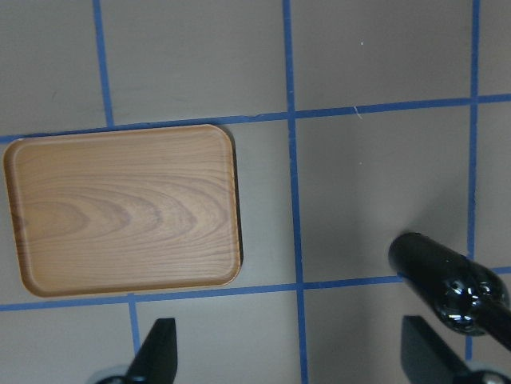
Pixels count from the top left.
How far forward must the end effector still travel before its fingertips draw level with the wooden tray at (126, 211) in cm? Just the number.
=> 35.4
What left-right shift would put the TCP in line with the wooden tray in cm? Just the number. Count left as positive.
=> +19.7
